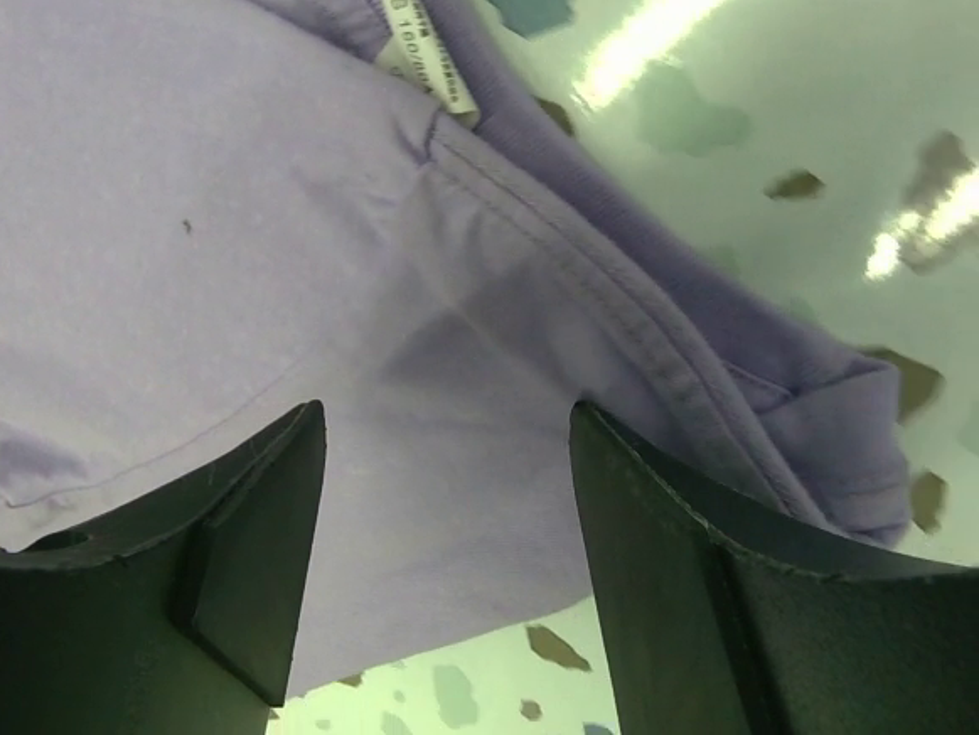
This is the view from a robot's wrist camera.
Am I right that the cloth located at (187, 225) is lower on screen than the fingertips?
No.
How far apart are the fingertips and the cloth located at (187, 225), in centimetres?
Looks like 9.0 cm.
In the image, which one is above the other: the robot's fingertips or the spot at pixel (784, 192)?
In the image, the spot at pixel (784, 192) is above the robot's fingertips.
